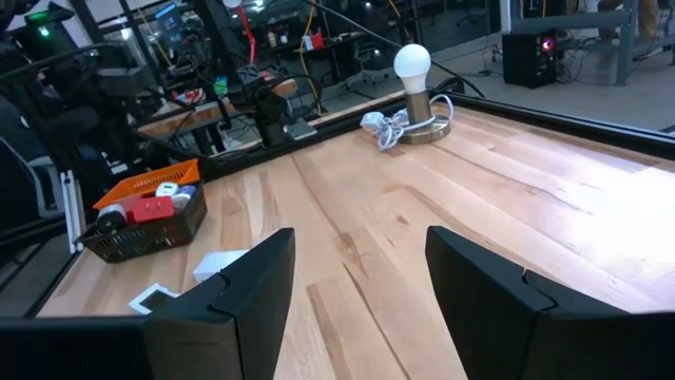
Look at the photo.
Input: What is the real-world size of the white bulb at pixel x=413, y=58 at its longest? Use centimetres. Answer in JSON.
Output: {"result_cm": 8.0}
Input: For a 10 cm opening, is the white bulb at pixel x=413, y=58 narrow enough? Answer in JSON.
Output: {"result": true}
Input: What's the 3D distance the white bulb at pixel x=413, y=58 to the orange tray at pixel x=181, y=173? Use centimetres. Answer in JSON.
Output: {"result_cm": 45.5}
